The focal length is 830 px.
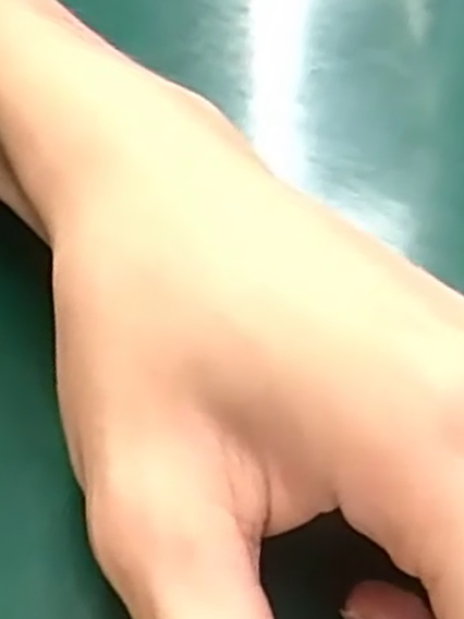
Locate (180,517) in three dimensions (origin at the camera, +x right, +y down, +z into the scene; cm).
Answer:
(-0.8, 3.1, 12.3)

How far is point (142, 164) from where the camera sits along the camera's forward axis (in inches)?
6.33

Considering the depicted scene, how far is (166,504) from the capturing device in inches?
4.89

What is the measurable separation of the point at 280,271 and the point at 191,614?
0.05 metres

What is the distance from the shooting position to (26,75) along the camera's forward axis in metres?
0.18

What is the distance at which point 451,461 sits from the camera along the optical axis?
0.10 meters

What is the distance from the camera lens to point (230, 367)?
0.12 meters

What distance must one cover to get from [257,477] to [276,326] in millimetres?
24

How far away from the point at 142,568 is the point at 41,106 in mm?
96

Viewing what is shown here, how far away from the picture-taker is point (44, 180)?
0.17 m

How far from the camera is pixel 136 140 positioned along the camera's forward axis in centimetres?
16.4

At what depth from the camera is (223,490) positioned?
0.412 ft

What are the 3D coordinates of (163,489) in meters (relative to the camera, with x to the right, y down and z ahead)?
(-0.010, 0.028, 0.125)

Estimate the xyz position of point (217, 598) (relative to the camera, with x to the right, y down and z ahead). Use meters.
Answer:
(-0.002, 0.043, 0.120)

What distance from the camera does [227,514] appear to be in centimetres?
12.5
